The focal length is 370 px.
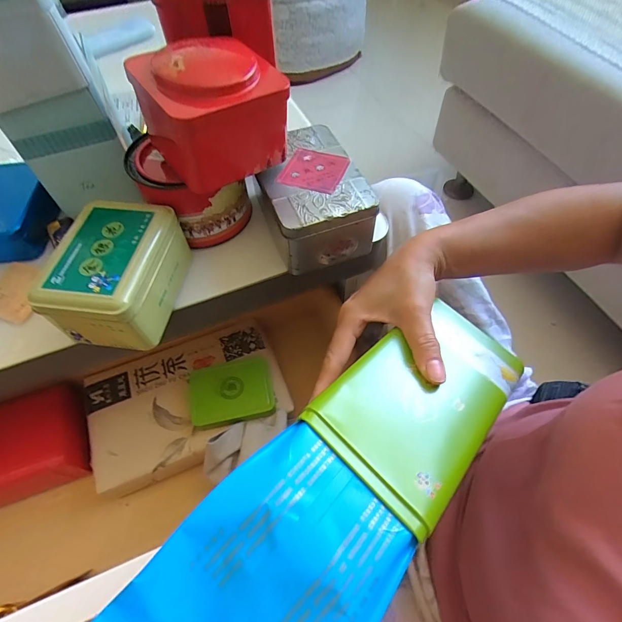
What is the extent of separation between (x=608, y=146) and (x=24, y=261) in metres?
0.992

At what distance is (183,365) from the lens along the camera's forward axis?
18.77 inches

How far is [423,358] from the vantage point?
0.256 metres

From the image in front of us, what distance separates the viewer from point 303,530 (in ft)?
0.598

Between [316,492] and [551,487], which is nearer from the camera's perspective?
[316,492]

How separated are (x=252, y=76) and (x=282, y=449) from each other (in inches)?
10.21

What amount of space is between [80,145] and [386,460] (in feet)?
1.178

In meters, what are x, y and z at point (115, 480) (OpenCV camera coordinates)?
(-0.215, 0.186, 0.407)

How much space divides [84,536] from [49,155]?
1.348 ft

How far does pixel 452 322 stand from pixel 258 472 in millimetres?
195

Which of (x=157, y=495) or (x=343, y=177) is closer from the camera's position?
(x=343, y=177)

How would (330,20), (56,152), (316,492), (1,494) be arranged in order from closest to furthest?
1. (316,492)
2. (56,152)
3. (1,494)
4. (330,20)

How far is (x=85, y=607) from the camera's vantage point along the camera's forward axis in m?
0.266

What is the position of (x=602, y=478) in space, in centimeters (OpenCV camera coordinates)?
(16.0, 9.2, 20.2)

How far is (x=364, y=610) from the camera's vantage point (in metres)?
0.171

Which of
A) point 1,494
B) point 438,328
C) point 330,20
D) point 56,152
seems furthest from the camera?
point 330,20

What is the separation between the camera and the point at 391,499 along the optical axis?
0.658 ft

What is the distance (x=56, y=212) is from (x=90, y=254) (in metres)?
0.136

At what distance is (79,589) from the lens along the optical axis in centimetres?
27.1

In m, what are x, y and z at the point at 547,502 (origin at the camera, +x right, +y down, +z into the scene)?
(0.150, 0.121, 0.234)

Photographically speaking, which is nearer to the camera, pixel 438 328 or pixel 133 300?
pixel 133 300

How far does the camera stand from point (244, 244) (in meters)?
0.392

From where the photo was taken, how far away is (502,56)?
771 mm
